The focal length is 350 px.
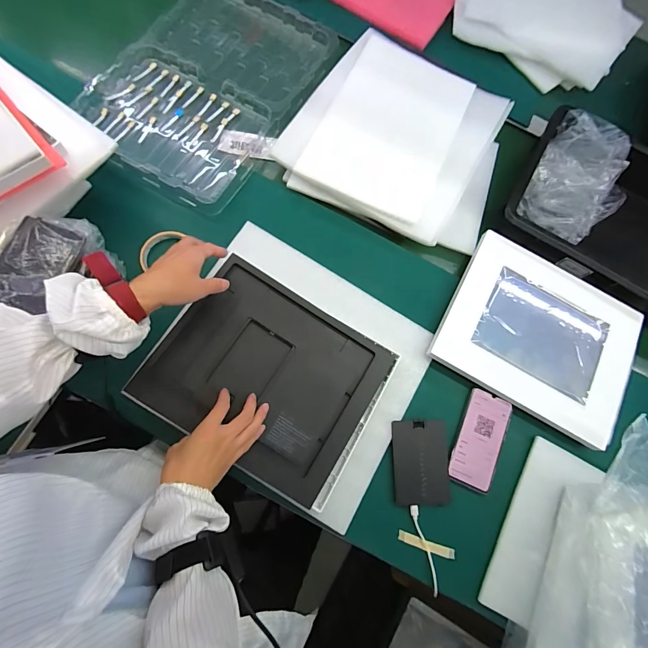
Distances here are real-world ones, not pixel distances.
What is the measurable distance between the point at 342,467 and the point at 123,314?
1.130ft

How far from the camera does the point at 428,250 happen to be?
0.627m

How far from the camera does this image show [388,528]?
1.662ft

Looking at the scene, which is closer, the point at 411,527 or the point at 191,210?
the point at 411,527

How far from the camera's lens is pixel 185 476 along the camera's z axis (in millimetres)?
380

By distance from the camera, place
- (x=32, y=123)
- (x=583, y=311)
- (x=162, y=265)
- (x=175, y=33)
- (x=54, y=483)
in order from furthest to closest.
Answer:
(x=175, y=33) → (x=583, y=311) → (x=32, y=123) → (x=162, y=265) → (x=54, y=483)

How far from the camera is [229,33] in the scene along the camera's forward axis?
71.9cm

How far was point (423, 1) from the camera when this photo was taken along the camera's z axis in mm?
712

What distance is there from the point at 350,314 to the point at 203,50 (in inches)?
23.71

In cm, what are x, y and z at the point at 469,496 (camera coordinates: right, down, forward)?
(21.8, 25.8, 52.3)

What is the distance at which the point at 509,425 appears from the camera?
0.556 m

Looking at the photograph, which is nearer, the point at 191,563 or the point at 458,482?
the point at 191,563

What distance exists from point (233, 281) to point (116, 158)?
0.942ft

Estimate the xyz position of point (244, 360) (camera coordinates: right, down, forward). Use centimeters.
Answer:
(-11.6, 5.3, 51.1)

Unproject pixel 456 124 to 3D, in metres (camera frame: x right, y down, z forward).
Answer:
(0.247, -0.371, 0.648)

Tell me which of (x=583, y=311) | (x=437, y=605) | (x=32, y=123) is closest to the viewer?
(x=32, y=123)

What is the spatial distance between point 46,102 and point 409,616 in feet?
4.203

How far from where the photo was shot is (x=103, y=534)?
31.8cm

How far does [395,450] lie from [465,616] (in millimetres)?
515

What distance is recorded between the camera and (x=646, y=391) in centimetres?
57.1

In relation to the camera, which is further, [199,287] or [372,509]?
[372,509]

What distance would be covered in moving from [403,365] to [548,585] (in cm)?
33.2

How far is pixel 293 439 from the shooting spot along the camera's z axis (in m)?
0.485
